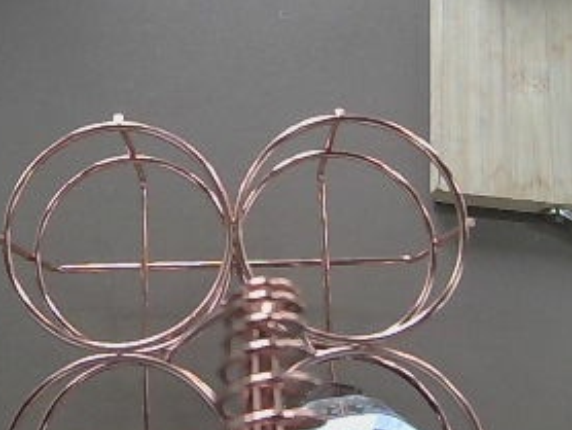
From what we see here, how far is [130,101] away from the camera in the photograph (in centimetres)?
54.0

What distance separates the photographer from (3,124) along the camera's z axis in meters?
0.527

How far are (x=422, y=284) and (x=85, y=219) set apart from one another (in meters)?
0.183

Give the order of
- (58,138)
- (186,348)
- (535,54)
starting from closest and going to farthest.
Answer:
(186,348)
(58,138)
(535,54)

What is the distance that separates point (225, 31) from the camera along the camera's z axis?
0.563 metres

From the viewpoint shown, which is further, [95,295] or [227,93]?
[227,93]

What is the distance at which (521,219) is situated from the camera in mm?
537

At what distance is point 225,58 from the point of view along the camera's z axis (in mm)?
556

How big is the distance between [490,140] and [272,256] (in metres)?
0.136

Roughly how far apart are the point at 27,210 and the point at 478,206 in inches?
9.68

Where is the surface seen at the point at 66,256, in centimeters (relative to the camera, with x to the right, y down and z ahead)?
(-11.6, 2.2, 50.4)

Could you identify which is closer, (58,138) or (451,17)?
(58,138)

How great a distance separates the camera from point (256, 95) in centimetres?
55.0

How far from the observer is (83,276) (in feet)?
1.643

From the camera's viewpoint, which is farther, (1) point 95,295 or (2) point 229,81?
(2) point 229,81

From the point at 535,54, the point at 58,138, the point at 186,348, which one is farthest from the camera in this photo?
the point at 535,54

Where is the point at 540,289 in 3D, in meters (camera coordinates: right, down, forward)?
(0.133, 0.038, 0.524)

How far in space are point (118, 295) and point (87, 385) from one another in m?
0.048

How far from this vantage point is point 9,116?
1.737 ft

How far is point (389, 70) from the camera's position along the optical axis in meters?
0.564

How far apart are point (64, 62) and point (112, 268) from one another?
5.10 inches

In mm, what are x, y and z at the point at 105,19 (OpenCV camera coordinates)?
(-107, -117, 558)

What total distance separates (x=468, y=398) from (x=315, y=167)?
14.4cm
